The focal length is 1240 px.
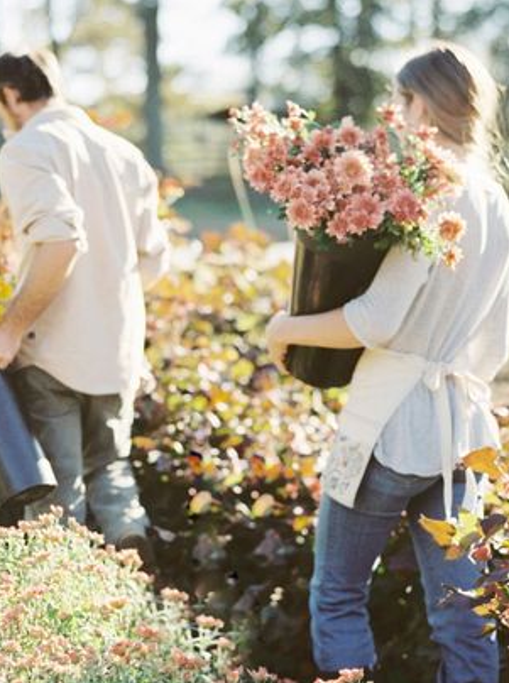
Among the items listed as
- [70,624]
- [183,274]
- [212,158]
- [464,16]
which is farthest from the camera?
[212,158]

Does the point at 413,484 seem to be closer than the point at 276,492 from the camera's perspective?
Yes

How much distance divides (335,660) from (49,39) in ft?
90.0

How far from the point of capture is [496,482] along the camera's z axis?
9.53 ft

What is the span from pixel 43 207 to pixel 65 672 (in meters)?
1.48

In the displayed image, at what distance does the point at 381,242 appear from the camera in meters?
2.72

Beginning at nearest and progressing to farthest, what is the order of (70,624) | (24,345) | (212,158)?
(70,624)
(24,345)
(212,158)

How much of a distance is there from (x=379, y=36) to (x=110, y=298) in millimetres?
26551

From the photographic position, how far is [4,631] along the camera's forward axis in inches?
98.9

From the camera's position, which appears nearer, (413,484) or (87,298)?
(413,484)

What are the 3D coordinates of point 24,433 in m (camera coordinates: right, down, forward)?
(-0.62, 0.25, 3.33)

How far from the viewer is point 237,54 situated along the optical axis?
30.6 metres

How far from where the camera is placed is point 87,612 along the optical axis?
104 inches

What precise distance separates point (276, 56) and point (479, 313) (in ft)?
93.1

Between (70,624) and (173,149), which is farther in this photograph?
(173,149)

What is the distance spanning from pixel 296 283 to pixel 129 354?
0.87 metres

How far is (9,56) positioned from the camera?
3.54 meters

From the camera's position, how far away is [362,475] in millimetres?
2874

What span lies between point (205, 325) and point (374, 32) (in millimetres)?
24786

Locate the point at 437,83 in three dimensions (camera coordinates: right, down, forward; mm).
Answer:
(413, -583, 2836)

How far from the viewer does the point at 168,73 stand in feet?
114

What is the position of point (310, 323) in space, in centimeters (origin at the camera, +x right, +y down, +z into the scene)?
(13, -4, 288)

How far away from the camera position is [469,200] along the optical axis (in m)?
2.81
